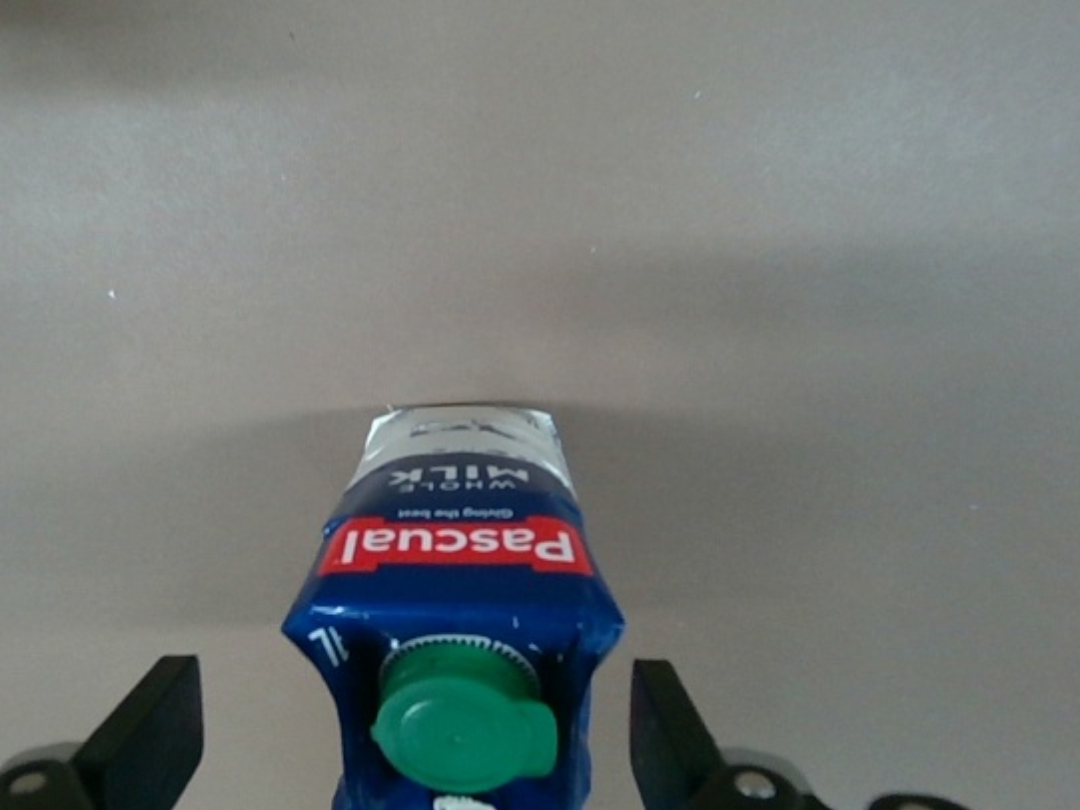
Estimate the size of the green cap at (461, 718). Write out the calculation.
Actual size ≈ 3.2 cm
Endpoints: (378, 718), (553, 718)
Apparent size = 553 - 378 = 175 px
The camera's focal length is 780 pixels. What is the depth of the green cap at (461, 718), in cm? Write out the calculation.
Depth = focal length · actual size / apparent size = 780 · 3.2 / 175 = 14.3 cm
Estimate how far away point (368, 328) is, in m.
0.319
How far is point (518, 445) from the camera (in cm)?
24.3
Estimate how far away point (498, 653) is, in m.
0.144
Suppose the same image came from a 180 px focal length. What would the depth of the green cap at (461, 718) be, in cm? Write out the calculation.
Depth = focal length · actual size / apparent size = 180 · 3.2 / 175 = 3.3 cm
